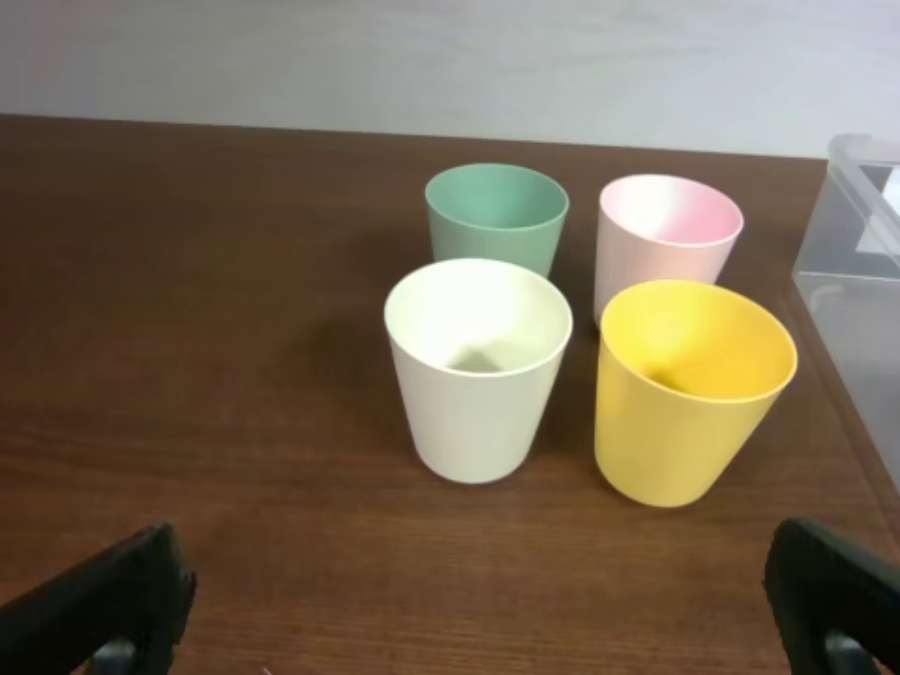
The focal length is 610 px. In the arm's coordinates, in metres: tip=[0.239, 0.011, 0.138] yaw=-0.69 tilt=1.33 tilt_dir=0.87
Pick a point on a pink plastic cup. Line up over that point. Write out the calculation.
Pink plastic cup: at (672, 222)
Going straight down, the gripper lands: below the image
Error right in the image ≈ 0.115 m
Error up in the image ≈ 0.272 m
Image right, in the arm's axes = (cos(yaw), sin(yaw)) = (cos(-0.69), sin(-0.69)) = (0.771, -0.637)
Image up, in the arm's axes = (-sin(yaw), cos(yaw)) = (0.637, 0.771)
Move = error right · image right + error up · image up = 0.115 · (0.771, -0.637) + 0.272 · (0.637, 0.771) = (0.262, 0.136) m
Goal = tip + move = (0.239, 0.011) + (0.262, 0.136) = (0.501, 0.147) m
Length of the move = √(0.262² + 0.136²) = 0.295 m
Already lined up (within 0.02 m)? 0.295 ≥ 0.02, so no
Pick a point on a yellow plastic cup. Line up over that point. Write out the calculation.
Yellow plastic cup: at (700, 355)
Going straight down, the gripper lands: below the image
Error right in the image ≈ 0.108 m
Error up in the image ≈ 0.167 m
Image right, in the arm's axes = (cos(yaw), sin(yaw)) = (cos(-0.69), sin(-0.69)) = (0.771, -0.637)
Image up, in the arm's axes = (-sin(yaw), cos(yaw)) = (0.637, 0.771)
Move = error right · image right + error up · image up = 0.108 · (0.771, -0.637) + 0.167 · (0.637, 0.771) = (0.190, 0.060) m
Goal = tip + move = (0.239, 0.011) + (0.190, 0.060) = (0.429, 0.071) m
Length of the move = √(0.190² + 0.060²) = 0.199 m
Already lined up (within 0.02 m)? 0.199 ≥ 0.02, so no
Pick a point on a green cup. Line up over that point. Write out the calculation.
Green cup: at (495, 203)
Going straight down, the gripper lands: below the image
Error right in the image ≈ 0.010 m
Error up in the image ≈ 0.285 m
Image right, in the arm's axes = (cos(yaw), sin(yaw)) = (cos(-0.69), sin(-0.69)) = (0.771, -0.637)
Image up, in the arm's axes = (-sin(yaw), cos(yaw)) = (0.637, 0.771)
Move = error right · image right + error up · image up = 0.010 · (0.771, -0.637) + 0.285 · (0.637, 0.771) = (0.189, 0.213) m
Goal = tip + move = (0.239, 0.011) + (0.189, 0.213) = (0.428, 0.224) m
Length of the move = √(0.189² + 0.213²) = 0.285 m
Already lined up (within 0.02 m)? 0.285 ≥ 0.02, so no
